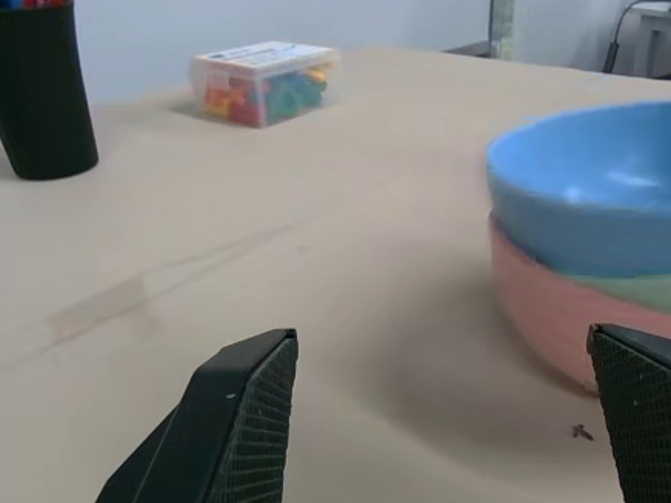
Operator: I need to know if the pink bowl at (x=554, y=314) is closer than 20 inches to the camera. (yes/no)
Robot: yes
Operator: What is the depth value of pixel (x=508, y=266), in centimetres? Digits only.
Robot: 21.4
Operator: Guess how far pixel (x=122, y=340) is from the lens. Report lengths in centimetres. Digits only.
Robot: 30.4
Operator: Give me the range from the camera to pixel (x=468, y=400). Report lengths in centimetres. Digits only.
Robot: 23.6
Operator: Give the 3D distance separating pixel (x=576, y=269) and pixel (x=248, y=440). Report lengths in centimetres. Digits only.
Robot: 14.5
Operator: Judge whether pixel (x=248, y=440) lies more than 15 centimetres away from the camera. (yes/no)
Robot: no
